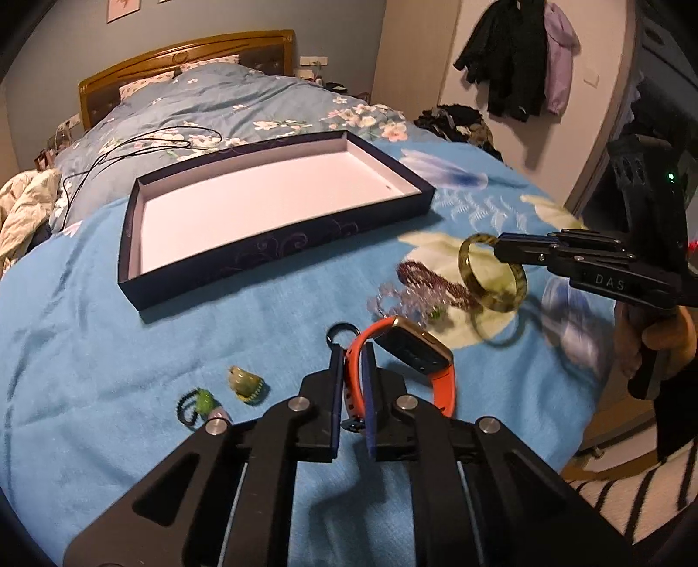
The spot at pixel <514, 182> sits 0.391 meters from the camera.
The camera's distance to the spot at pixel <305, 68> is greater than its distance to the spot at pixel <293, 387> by 1.619 meters.
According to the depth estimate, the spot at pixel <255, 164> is 0.307 meters from the camera.
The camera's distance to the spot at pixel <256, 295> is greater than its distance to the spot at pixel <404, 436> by 0.118 meters.
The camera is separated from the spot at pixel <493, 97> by 1.154 meters.
